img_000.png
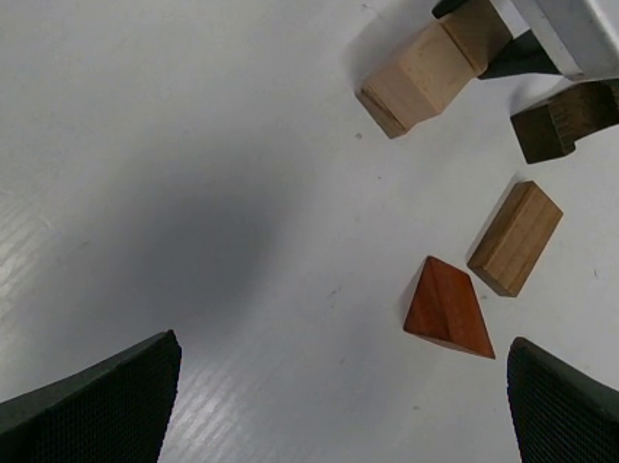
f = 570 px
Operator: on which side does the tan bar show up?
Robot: right
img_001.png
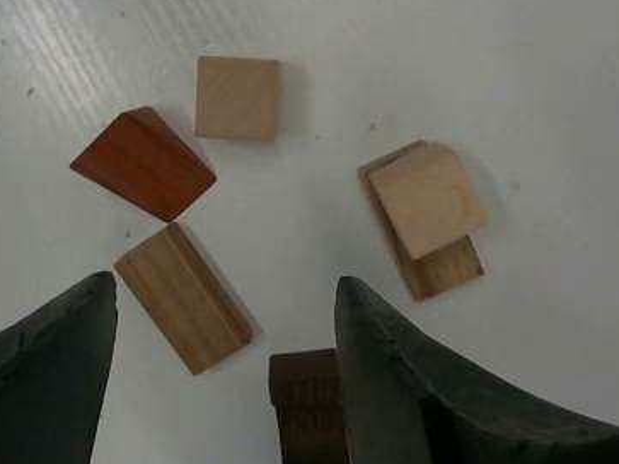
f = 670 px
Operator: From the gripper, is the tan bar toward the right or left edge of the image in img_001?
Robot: left
